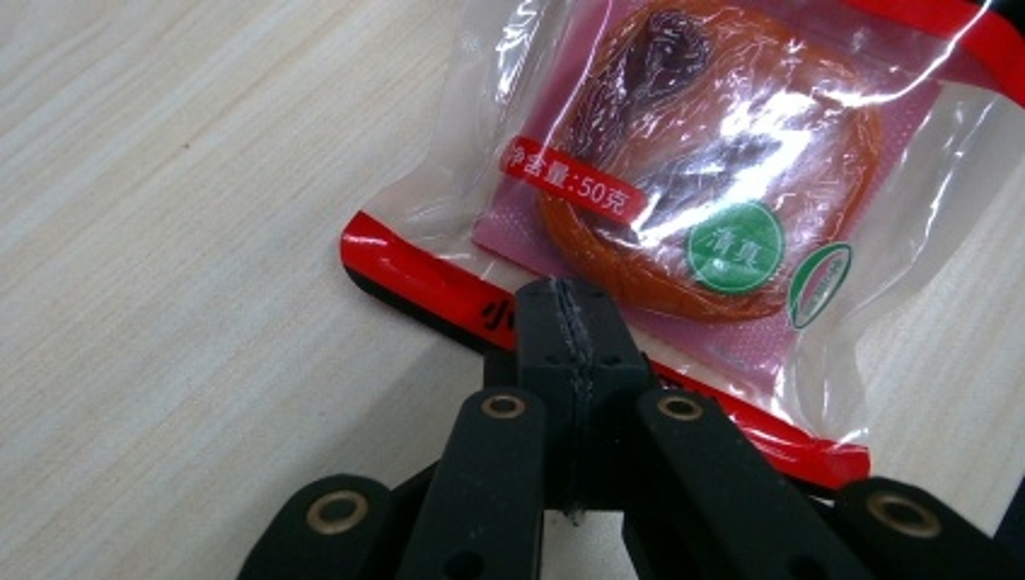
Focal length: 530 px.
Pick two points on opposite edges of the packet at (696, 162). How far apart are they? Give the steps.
Actual size ≈ 13.1 cm
Opposite edges: (453, 63), (940, 263)
Apparent size = sqrt((940 - 453)^2 + (263 - 63)^2) = 526 px
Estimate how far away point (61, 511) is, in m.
0.100
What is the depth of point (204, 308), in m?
0.112
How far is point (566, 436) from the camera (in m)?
0.074
